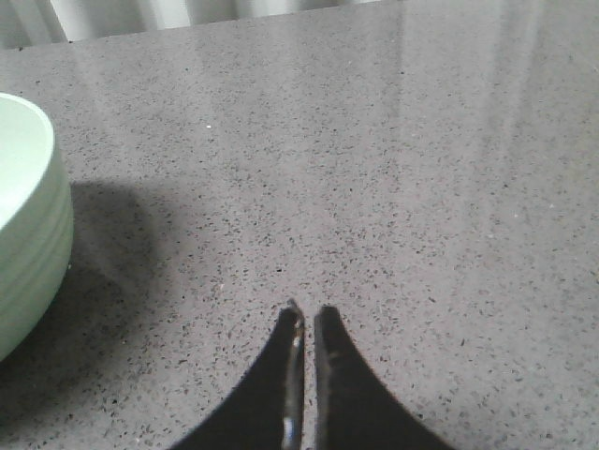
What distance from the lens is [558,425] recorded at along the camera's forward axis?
0.196 meters

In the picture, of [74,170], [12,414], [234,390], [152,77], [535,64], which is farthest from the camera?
[152,77]

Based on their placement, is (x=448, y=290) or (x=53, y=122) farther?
(x=53, y=122)

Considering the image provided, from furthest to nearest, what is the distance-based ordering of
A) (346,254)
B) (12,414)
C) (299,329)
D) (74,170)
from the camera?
(74,170) > (346,254) > (12,414) > (299,329)

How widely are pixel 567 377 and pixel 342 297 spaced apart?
0.113 m

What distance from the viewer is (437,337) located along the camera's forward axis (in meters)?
0.232

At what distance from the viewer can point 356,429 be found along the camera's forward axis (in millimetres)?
66

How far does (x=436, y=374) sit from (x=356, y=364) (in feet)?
0.495

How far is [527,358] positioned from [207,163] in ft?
0.846

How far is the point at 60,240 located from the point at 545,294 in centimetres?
24.9

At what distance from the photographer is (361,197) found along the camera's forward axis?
317 millimetres

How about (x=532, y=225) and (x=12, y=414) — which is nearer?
(x=12, y=414)

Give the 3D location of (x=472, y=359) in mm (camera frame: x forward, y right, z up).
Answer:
(222, 81, -69)

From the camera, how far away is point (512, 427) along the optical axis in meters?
0.198

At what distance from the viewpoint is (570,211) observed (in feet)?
0.947

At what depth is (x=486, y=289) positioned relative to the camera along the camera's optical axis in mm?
251

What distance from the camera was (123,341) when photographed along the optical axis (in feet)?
0.816

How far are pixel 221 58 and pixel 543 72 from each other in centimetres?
32.4

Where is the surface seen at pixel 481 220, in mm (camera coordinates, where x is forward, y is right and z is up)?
(290, 112, -3)

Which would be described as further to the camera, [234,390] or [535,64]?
[535,64]

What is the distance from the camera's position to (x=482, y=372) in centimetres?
21.7

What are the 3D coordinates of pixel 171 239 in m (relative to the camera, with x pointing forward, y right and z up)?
(0.304, -0.087, -0.016)

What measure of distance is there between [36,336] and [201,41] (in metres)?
0.402
